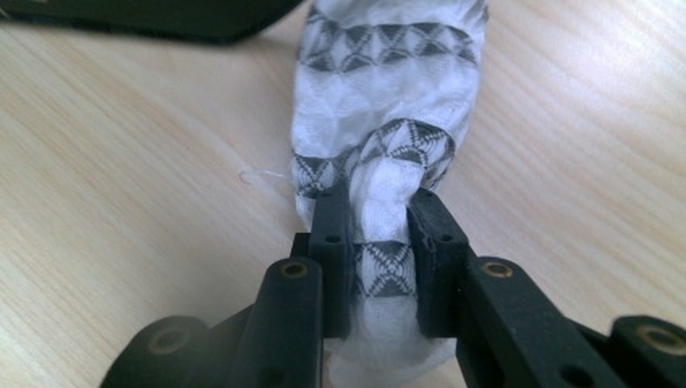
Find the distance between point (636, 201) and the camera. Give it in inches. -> 5.7 in
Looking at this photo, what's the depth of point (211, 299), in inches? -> 4.6 in
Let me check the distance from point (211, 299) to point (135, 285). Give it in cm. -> 2.5 cm
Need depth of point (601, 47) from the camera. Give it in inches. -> 6.2 in
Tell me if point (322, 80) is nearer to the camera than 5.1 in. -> yes
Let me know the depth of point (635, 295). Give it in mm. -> 136 mm
